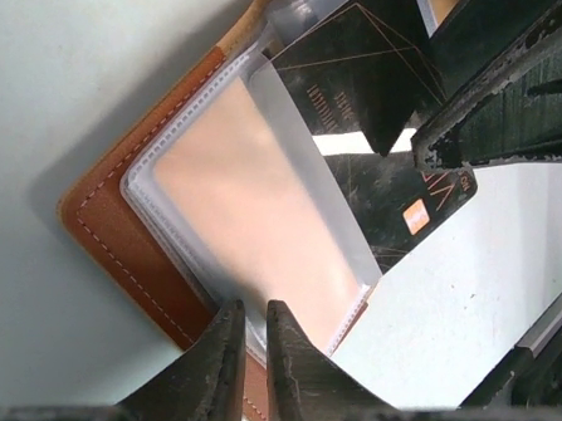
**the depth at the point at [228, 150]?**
Depth: 0.136 meters.

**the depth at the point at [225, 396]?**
Depth: 0.085 meters.

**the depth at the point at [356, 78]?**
Depth: 0.151 meters.

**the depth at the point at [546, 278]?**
Depth: 0.361 meters.

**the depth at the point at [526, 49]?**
Depth: 0.127 meters.

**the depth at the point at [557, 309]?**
Depth: 0.387 meters.

